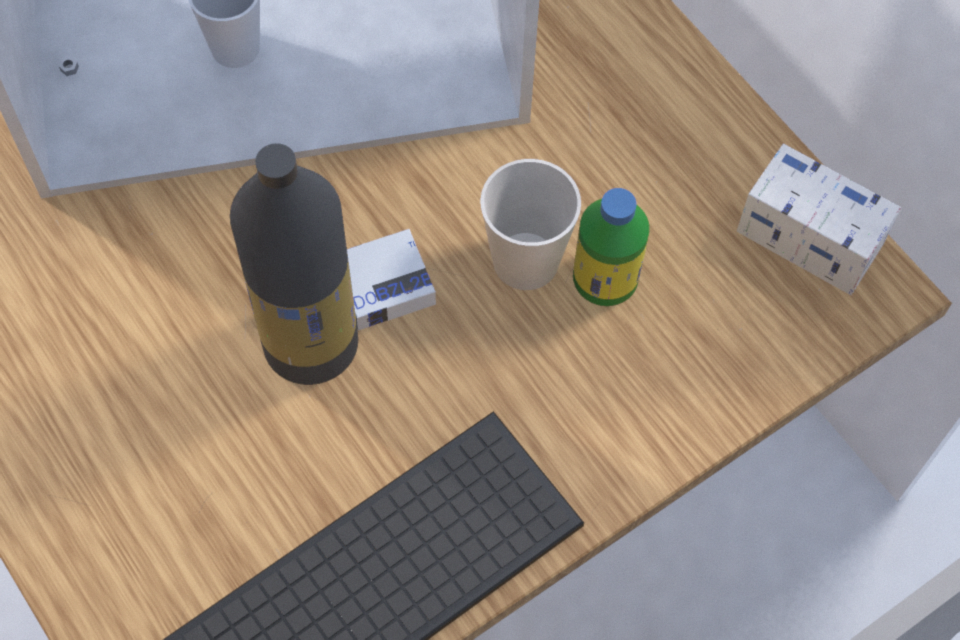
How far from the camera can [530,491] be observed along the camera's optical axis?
4.492ft

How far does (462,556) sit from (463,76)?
1.622 ft

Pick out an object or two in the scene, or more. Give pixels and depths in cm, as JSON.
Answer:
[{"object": "bottle", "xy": [610, 248], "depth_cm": 137.9}, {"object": "box", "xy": [388, 279], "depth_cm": 144.7}]

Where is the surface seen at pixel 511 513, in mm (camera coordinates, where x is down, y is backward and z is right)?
(167, -1363, 27)

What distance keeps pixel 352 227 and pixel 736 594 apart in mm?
997

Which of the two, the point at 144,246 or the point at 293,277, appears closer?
the point at 293,277

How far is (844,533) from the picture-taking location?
227.5cm

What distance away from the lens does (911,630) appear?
124.3cm

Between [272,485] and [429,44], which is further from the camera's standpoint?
[429,44]

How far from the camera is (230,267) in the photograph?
4.861 ft

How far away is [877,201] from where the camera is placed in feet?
4.725

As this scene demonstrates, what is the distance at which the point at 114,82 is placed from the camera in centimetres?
155.8

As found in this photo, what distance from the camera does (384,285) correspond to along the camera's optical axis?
4.740 ft

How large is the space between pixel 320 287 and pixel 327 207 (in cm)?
8.0

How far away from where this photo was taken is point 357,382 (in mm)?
1431

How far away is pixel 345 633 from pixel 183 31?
2.104 feet

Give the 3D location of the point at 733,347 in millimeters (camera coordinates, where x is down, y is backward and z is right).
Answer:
(25, -1452, 233)

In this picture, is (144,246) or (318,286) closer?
(318,286)
